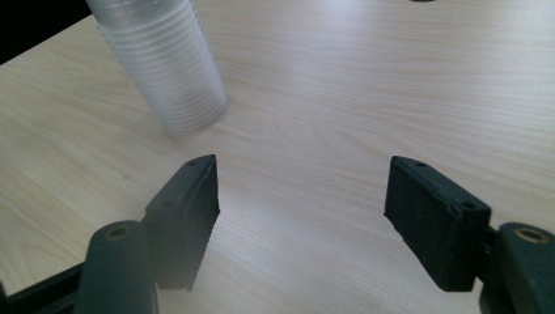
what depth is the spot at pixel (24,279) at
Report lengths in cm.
approx. 18.8 centimeters

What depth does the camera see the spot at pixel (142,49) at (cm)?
approx. 19.3 centimeters

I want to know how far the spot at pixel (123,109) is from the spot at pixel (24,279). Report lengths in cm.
approx. 17.1 centimeters

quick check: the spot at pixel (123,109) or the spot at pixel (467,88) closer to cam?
the spot at pixel (467,88)

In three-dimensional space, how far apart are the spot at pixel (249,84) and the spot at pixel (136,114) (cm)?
approx. 11.8 centimeters

